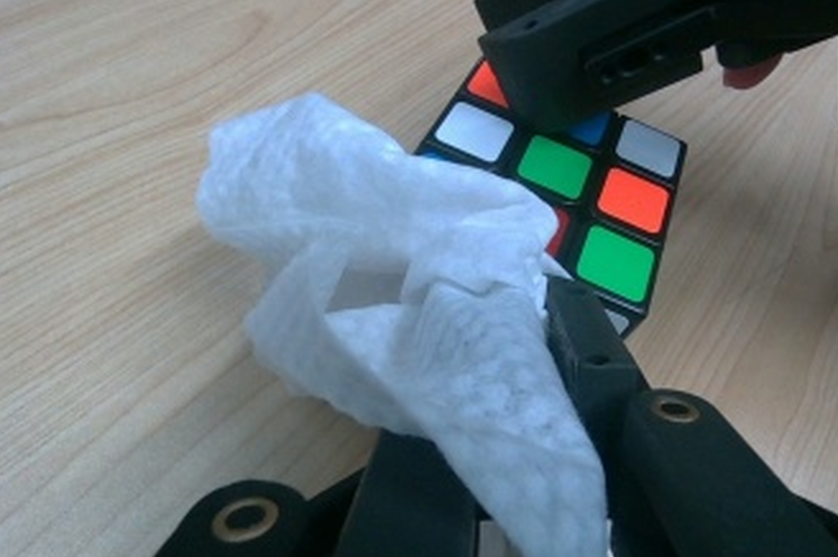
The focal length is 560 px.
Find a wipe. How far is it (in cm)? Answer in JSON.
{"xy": [397, 238], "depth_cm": 8.4}
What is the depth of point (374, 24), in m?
0.221
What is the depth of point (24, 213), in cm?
15.0
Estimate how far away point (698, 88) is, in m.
0.242
